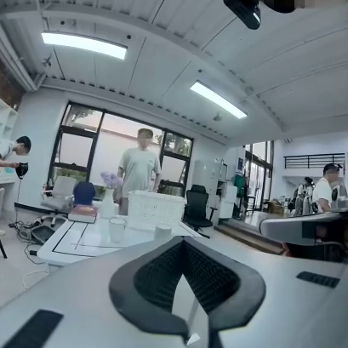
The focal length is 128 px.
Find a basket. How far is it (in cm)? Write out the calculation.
Pixel: (156, 208)
Edge pixels: (128, 209), (182, 213)
Apparent size = sqrt((182 - 128)**2 + (213 - 209)**2) = 54 px
Physical size ~ 31.1 cm
Depth = focal length * physical size / apparent size = 128 * 31.1 / 54 = 73.7 cm
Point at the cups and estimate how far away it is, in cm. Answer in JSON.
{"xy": [117, 227], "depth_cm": 50.9}
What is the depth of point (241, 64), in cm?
138.6
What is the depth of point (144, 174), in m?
1.578
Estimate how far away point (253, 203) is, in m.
5.289
